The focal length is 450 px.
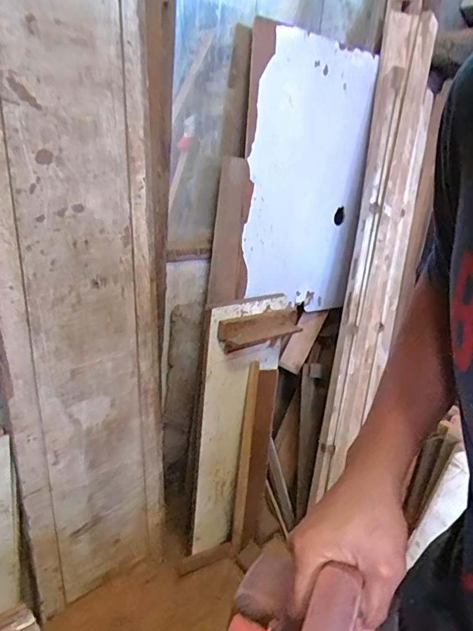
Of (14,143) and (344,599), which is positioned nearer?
(344,599)

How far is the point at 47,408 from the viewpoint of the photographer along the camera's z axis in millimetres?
1073

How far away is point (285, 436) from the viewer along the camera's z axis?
1.71m

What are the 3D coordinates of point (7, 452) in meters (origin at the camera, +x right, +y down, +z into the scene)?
(-0.530, 0.316, 1.035)

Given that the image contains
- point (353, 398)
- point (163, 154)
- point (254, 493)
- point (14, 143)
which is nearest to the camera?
point (14, 143)

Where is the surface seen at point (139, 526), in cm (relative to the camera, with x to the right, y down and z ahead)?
(-29.3, 63.5, 134.8)

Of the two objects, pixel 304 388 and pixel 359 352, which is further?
pixel 304 388

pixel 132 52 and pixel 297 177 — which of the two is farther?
pixel 297 177

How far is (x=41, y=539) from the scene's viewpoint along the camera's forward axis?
1145 millimetres

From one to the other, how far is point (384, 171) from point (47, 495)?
1.35 meters

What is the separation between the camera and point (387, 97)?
143.0 centimetres

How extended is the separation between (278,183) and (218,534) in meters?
1.19

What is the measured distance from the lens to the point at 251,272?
4.710 feet

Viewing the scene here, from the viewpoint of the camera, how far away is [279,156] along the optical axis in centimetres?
139.7

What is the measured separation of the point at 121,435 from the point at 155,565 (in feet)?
1.62

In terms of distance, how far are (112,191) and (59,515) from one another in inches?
32.73

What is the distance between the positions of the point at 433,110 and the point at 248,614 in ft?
5.43

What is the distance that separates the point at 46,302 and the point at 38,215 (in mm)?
192

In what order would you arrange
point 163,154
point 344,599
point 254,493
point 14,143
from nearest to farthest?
point 344,599 < point 14,143 < point 163,154 < point 254,493

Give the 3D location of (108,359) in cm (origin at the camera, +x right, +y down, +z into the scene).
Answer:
(-32.3, 11.1, 113.2)

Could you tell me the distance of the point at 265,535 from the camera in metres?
1.58

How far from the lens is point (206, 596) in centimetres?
140.1

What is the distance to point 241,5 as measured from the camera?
1221 millimetres
